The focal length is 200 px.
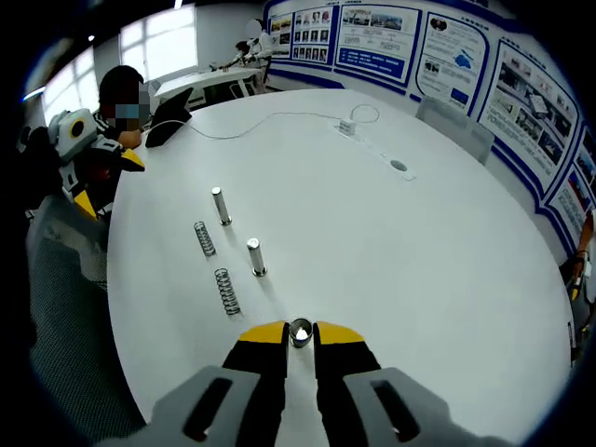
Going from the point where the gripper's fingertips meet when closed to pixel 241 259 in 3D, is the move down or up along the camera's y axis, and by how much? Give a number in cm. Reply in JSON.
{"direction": "up", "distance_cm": 2.6}

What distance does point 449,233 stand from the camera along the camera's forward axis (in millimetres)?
277

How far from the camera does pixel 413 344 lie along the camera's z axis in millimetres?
170

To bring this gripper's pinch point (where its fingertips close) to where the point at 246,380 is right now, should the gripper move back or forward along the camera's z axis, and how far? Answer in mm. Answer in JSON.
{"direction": "back", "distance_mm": 78}

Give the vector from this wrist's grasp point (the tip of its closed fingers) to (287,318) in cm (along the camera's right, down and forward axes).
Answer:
(-1.9, 3.1, 6.3)

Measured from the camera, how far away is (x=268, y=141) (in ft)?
1.35

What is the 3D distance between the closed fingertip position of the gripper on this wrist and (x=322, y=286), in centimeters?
9.0

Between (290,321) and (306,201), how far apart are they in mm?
175

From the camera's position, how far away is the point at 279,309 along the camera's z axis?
0.19 m

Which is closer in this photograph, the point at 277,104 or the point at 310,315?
the point at 310,315

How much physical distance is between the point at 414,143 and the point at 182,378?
0.73m

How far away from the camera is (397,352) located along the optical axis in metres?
0.17

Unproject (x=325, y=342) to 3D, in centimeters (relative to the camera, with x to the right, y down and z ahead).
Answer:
(1.1, 5.2, 7.9)

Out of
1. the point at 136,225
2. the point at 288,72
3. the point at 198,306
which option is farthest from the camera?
the point at 288,72

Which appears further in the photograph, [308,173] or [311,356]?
[308,173]

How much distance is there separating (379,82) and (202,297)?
2.58 m

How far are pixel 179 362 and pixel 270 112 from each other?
2.143 feet

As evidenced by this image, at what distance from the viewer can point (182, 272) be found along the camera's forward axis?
8.18 inches

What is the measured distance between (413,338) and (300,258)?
0.17 metres

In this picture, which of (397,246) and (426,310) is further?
(397,246)

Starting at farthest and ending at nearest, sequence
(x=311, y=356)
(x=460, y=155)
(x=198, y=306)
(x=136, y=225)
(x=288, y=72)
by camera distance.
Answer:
(x=288, y=72)
(x=460, y=155)
(x=136, y=225)
(x=198, y=306)
(x=311, y=356)

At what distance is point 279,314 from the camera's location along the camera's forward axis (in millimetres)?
191

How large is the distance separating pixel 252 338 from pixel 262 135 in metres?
0.45

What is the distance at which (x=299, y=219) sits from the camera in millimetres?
272

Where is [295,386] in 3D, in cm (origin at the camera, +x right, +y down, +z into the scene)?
(-0.6, 15.0, 14.4)

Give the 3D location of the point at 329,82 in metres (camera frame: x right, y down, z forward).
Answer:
(0.413, -2.195, 2.306)

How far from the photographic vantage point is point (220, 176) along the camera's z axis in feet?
1.06
